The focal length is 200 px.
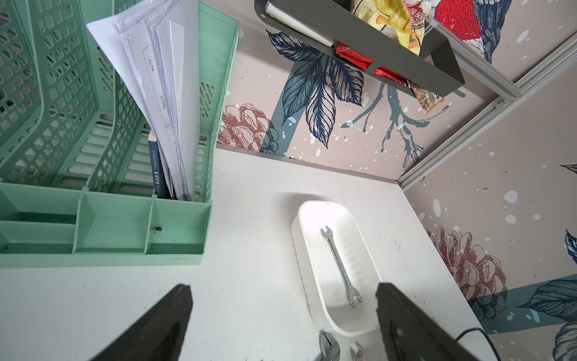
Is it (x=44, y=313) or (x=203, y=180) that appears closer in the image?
(x=44, y=313)

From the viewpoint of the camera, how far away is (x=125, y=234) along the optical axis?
316mm

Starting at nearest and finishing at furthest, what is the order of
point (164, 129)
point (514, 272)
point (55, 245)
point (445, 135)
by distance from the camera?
point (164, 129)
point (55, 245)
point (514, 272)
point (445, 135)

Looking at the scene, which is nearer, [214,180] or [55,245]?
[55,245]

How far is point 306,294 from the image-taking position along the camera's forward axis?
0.40 metres

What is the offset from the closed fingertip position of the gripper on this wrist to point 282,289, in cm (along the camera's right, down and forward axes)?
(-0.6, 15.6, 29.9)

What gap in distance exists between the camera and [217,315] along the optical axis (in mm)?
328

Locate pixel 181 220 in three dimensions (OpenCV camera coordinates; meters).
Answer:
(-0.183, 0.074, 0.360)

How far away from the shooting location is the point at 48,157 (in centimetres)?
32.2

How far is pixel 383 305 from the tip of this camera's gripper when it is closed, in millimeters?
44

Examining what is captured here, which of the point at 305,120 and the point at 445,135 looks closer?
the point at 305,120

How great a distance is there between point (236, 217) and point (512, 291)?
31.42 inches

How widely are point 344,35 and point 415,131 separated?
0.61m

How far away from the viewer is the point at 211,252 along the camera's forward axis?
38.1 centimetres

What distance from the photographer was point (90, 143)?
0.40m

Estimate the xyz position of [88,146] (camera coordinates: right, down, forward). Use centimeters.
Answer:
(-38.4, -5.4, 39.5)

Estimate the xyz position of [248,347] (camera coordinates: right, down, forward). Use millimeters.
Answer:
(-57, 254, 321)

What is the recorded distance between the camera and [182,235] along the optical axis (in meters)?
0.37

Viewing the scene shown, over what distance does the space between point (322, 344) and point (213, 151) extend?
389mm

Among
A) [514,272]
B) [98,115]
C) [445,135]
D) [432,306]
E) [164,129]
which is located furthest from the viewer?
[445,135]

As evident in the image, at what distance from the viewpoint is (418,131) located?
74.6 cm

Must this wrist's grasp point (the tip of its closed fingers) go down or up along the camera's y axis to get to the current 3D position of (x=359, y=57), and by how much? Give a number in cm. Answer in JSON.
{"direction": "up", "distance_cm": 22.7}

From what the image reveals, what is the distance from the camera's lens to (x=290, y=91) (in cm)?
53.7

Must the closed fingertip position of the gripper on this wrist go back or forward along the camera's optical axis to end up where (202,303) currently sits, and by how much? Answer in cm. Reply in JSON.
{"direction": "forward", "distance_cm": 23.3}

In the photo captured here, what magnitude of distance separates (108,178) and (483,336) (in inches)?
37.34

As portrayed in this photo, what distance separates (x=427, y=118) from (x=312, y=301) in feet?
2.25

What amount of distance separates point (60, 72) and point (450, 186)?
106.6 cm
